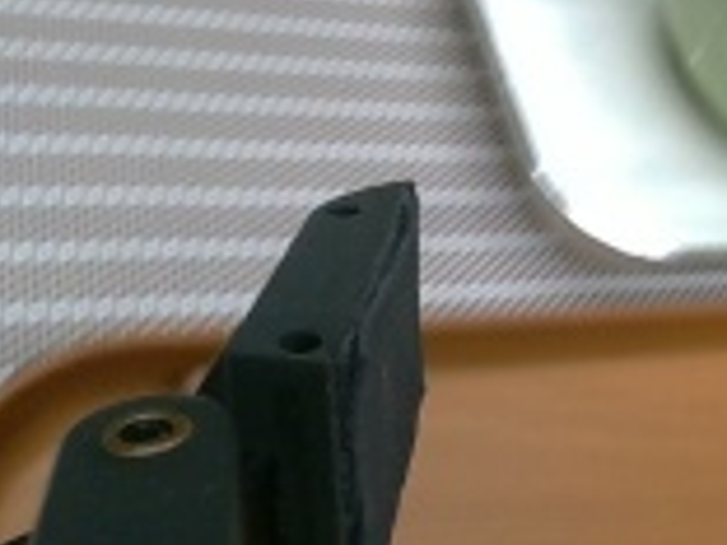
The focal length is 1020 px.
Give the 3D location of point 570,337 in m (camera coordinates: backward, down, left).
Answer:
(-0.213, 0.014, -0.044)

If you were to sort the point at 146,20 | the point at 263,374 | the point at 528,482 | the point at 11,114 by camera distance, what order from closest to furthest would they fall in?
the point at 263,374 → the point at 528,482 → the point at 11,114 → the point at 146,20

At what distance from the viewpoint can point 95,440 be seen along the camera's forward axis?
7.6 centimetres

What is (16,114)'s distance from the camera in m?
0.219

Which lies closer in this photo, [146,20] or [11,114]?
[11,114]

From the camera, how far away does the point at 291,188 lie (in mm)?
226

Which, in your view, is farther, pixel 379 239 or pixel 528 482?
pixel 528 482

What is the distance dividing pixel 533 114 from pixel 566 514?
0.105m

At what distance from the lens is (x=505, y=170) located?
0.245 m

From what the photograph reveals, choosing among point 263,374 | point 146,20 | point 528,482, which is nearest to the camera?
point 263,374

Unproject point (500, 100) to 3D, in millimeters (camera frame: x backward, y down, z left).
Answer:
(-247, -42, -34)

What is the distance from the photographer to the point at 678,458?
8.19 inches

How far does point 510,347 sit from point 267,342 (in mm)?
134

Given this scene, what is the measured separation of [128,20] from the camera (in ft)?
0.786

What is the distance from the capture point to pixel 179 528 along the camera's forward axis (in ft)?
0.216

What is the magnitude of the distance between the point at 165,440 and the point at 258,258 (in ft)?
0.461

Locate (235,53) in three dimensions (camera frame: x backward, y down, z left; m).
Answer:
(-0.243, -0.051, 0.028)

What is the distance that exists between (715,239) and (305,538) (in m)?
0.191

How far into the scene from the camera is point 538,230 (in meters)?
0.237

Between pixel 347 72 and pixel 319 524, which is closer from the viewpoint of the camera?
pixel 319 524

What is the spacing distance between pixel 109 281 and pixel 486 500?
0.083 m

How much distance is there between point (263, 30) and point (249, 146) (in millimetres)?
36

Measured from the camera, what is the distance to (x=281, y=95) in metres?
0.240
